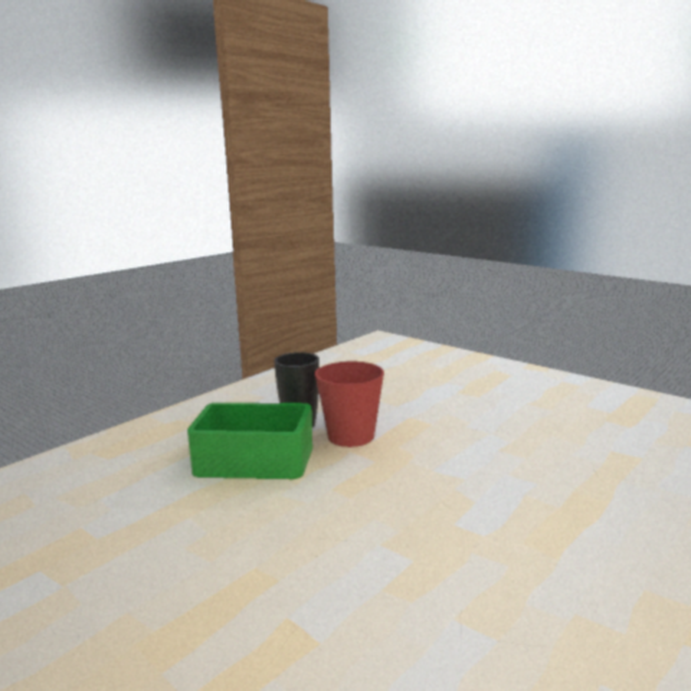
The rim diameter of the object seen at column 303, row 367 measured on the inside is 2.1 inches.
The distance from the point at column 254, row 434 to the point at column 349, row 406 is 4.9 inches.
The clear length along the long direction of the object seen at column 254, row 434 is 4.6 inches.
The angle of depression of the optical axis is 18°.
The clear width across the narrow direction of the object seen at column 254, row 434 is 2.9 inches.
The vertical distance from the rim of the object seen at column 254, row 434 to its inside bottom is 2.0 inches.
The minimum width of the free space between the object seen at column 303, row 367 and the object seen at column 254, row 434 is 1.1 inches.
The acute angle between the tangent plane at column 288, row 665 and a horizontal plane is 0°.
